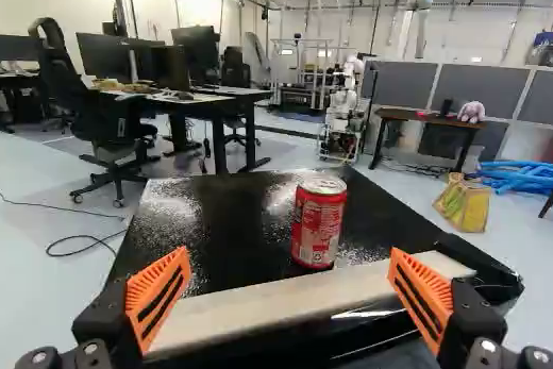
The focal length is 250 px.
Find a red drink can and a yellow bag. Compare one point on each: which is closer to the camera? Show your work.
Red drink can: pixel (317, 223), depth ≈ 27.8 cm
Yellow bag: pixel (465, 202), depth ≈ 189.7 cm
Compare the depths: 27.8 < 189.7
Closer to the camera: red drink can
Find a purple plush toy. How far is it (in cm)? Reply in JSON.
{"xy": [471, 112], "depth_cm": 258.1}
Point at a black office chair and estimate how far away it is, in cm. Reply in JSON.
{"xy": [97, 130], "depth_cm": 173.6}
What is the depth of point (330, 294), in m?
0.279
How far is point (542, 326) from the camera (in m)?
1.190
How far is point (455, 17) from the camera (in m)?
6.195
